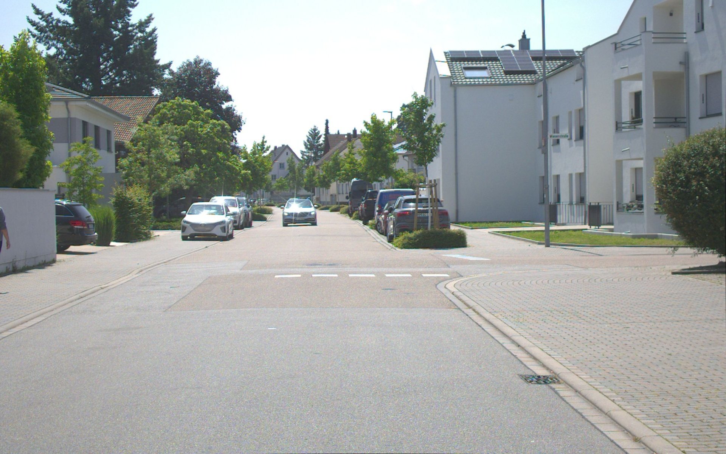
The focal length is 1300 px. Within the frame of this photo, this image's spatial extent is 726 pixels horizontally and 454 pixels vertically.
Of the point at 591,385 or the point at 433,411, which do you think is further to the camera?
the point at 591,385

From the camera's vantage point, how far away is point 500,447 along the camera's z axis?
8.11m

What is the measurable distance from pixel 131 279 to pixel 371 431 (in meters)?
17.1

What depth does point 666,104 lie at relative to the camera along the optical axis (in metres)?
43.3

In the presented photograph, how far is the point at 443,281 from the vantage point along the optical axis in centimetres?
2276

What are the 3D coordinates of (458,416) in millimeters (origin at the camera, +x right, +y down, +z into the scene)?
(694, 1360, 9137)

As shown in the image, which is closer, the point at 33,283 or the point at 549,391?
the point at 549,391

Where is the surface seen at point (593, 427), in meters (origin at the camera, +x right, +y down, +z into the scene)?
(1.59, 1.39, 8.86)

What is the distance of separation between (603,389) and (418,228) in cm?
2830

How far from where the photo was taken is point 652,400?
9.73m

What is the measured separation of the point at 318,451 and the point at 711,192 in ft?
56.9

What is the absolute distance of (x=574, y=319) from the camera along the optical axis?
52.1ft

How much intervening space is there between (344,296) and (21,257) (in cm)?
1029

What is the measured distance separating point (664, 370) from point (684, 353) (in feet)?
4.14

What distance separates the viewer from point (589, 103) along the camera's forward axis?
191ft

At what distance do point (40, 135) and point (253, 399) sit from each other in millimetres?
22635

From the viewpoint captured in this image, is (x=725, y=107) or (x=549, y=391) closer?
(x=549, y=391)

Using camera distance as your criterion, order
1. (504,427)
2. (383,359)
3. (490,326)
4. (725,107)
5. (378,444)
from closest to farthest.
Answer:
(378,444), (504,427), (383,359), (490,326), (725,107)

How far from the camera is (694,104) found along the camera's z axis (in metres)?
46.8

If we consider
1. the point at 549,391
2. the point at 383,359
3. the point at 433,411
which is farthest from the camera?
the point at 383,359

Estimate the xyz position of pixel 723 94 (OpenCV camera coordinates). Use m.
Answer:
(11.85, -4.14, 42.28)

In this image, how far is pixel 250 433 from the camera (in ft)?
28.2

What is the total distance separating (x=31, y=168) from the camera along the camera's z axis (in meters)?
28.8
